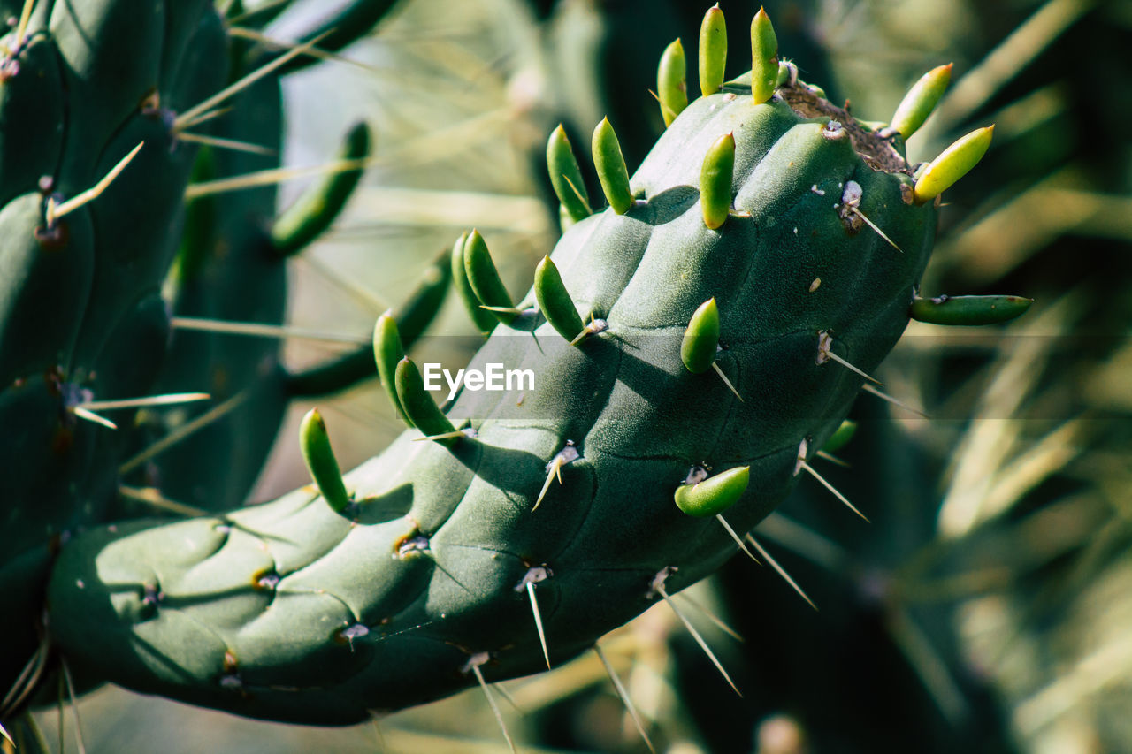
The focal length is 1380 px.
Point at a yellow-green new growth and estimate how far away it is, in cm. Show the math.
Position in the image: (388, 358)
Edge pixels: (383, 314), (410, 426)
Size in pixels = sqrt((410 - 383)**2 + (426 - 314)**2) = 115 px
Physical size ~ 1.3 cm
Depth = focal length * physical size / size in pixels = 1380 * 1.3 / 115 = 15.6 cm
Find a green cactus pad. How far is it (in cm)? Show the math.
Position in the image: (578, 422)
Edge pixels: (164, 693), (925, 204)
Size in pixels = sqrt((925 - 164)**2 + (693 - 204)**2) = 905 px
Physical size ~ 10.3 cm
Depth = focal length * physical size / size in pixels = 1380 * 10.3 / 905 = 15.7 cm
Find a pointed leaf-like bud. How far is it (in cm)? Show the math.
Position in the image: (968, 309)
Edge pixels: (908, 311), (1029, 307)
Size in pixels = sqrt((1029 - 908)**2 + (311 - 307)**2) = 121 px
Physical size ~ 1.4 cm
Depth = focal length * physical size / size in pixels = 1380 * 1.4 / 121 = 16.0 cm
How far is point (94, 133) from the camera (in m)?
0.183
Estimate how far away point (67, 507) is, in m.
0.189
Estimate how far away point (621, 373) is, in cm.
15.4
